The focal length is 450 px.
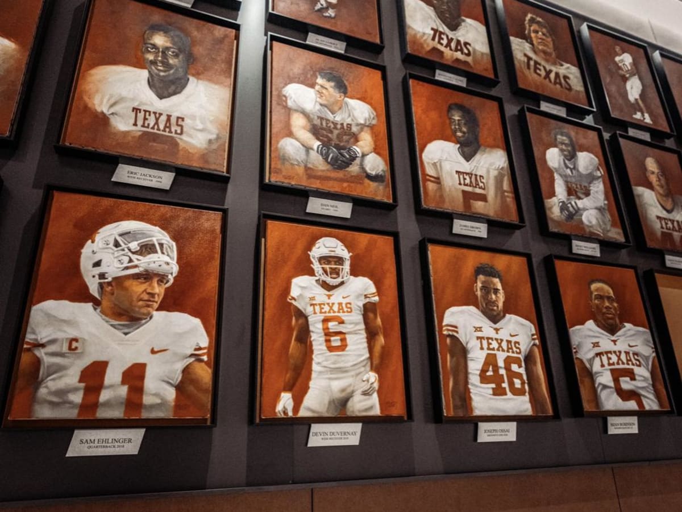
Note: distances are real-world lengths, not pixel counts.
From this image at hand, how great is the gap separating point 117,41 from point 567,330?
173cm

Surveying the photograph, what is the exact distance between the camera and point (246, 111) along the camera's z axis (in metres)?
1.48

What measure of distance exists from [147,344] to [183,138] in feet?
1.97

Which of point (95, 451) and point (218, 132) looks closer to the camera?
point (95, 451)

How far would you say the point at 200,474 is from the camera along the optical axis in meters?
1.09

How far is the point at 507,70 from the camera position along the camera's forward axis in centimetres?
204

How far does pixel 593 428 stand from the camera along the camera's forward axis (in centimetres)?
154

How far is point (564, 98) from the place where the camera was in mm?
2049

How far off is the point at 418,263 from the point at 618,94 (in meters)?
1.53

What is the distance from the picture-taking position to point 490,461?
137 centimetres

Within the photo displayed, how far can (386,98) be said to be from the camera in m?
1.67

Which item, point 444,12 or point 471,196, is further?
point 444,12

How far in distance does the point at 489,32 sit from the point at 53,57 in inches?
67.7

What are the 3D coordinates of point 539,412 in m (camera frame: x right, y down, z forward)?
(0.62, 0.49, 1.43)

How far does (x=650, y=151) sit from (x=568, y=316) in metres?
1.08

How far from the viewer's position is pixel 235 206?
1.36 m

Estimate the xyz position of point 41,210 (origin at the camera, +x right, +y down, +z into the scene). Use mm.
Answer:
(-734, -111, 1115)

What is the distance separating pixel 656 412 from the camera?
158 cm

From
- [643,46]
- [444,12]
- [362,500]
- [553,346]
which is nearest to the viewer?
[362,500]

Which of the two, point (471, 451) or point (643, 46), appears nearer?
point (471, 451)

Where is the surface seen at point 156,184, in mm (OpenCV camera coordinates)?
(-518, -200, 1272)

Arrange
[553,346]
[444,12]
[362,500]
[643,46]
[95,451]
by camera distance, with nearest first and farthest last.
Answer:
[95,451]
[362,500]
[553,346]
[444,12]
[643,46]

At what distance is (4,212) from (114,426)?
61 centimetres
